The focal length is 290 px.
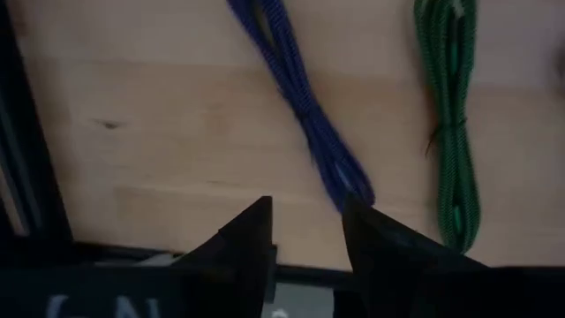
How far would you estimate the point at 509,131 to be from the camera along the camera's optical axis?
181 millimetres

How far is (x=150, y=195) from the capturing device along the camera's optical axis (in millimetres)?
237

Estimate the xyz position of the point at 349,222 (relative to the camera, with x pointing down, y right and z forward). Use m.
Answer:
(0.020, 0.021, 0.095)

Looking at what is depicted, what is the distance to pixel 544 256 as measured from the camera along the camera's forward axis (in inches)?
8.33

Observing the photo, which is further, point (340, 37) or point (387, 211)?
point (387, 211)

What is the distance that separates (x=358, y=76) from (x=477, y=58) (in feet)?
0.23

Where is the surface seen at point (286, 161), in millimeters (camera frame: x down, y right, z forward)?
(0, 1, 209)

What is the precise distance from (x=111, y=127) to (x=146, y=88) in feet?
0.15

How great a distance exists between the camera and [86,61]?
199mm

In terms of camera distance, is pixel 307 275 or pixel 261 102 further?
pixel 307 275

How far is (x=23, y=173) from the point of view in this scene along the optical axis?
0.23 metres

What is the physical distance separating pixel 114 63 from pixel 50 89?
60 millimetres

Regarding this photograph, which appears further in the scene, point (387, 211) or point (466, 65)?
point (387, 211)

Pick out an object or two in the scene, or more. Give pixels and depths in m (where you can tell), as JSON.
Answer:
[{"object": "green cable", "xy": [450, 116]}, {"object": "black frame rail", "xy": [22, 132], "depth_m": 0.216}]

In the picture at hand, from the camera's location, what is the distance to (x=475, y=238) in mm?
201

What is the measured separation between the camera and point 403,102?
182mm

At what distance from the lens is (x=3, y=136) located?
0.708ft

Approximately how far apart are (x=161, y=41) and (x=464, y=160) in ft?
0.70
